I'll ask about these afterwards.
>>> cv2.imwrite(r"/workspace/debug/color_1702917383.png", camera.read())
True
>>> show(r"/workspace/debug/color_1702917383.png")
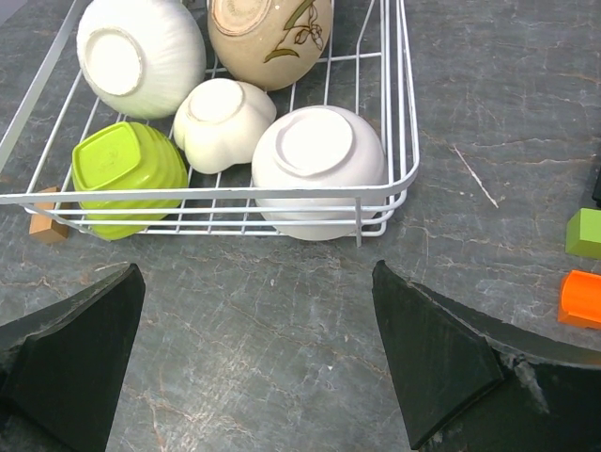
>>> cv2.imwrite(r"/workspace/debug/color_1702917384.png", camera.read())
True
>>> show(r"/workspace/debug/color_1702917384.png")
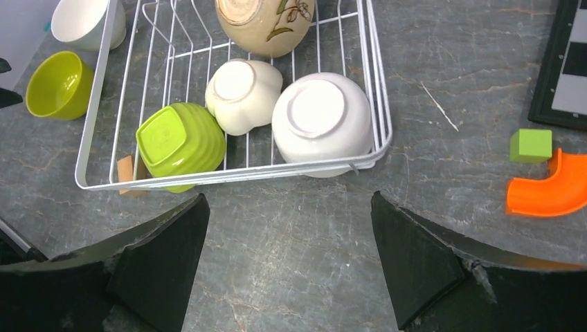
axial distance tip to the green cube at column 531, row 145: 0.100 m
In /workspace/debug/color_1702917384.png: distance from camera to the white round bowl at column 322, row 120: 0.276 m
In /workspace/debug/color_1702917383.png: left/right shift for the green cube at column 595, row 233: right 0.224 m
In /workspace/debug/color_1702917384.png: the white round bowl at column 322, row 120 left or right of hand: right
